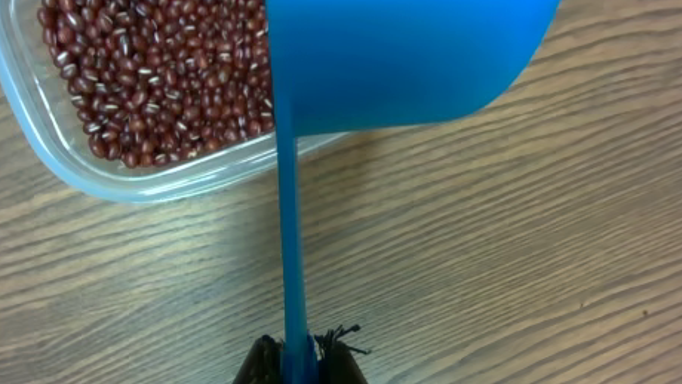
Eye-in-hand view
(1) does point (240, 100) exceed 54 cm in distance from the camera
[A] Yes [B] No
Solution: [B]
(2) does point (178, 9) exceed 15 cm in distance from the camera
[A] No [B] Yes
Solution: [B]
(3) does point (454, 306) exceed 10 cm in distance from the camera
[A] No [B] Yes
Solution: [B]
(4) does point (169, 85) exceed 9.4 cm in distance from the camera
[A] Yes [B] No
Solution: [A]
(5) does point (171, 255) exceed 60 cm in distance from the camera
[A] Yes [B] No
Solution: [B]
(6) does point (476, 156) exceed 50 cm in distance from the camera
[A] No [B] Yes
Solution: [A]
